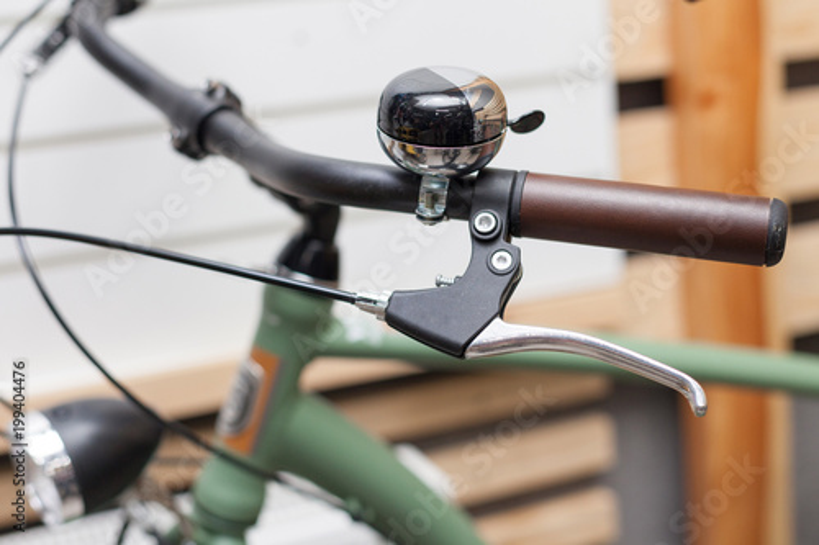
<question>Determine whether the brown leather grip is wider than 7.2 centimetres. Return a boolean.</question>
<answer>false</answer>
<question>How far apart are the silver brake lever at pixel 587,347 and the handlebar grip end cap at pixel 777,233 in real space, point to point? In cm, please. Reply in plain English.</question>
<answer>Around 10.2 centimetres.</answer>
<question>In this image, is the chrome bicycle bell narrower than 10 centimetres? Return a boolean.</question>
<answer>true</answer>
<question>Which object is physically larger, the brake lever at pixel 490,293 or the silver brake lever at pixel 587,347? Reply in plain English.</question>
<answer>my pick is the brake lever</answer>
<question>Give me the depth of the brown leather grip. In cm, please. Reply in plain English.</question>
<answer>The brown leather grip sits about 58.7 centimetres away.</answer>
